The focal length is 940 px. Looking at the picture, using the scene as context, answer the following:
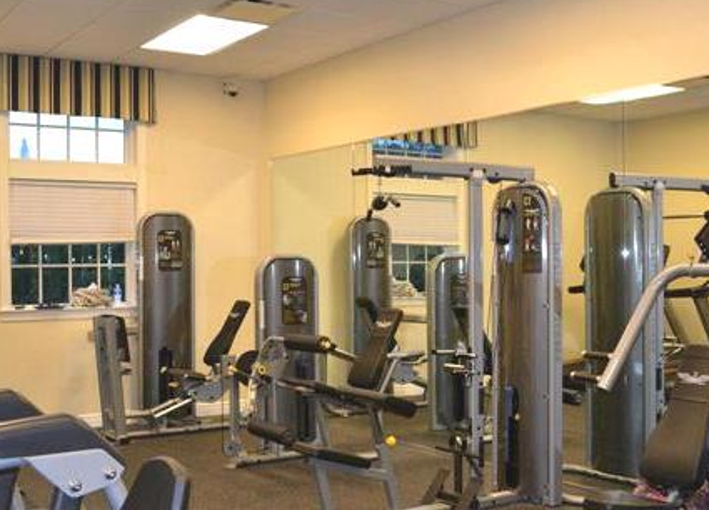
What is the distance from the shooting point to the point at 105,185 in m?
7.70

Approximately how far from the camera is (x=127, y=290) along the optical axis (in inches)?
314

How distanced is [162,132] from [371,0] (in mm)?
2781

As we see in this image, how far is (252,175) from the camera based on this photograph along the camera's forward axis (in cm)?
836

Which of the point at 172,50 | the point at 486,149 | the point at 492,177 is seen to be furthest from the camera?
the point at 172,50

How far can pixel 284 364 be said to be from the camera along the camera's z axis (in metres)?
5.82

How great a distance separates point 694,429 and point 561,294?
59.4 inches

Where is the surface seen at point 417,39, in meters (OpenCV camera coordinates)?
(0.44, -1.49, 6.48)

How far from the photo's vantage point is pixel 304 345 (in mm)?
5296

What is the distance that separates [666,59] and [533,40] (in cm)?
99

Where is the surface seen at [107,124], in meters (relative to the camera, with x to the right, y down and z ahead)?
(-2.00, -1.07, 7.82)

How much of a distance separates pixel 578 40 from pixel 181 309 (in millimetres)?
3766

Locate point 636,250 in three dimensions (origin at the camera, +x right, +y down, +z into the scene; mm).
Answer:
(1560, -23, 5130)

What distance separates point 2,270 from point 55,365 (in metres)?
0.83

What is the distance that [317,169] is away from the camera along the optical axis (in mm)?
7625

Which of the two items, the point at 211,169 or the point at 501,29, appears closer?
the point at 501,29

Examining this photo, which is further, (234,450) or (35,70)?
(35,70)

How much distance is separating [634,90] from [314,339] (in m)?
2.21

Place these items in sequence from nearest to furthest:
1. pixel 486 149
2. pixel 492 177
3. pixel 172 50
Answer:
pixel 492 177
pixel 486 149
pixel 172 50

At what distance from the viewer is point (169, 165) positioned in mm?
7919

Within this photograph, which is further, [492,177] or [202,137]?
[202,137]

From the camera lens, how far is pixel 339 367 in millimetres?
7055

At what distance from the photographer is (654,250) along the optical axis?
201 inches
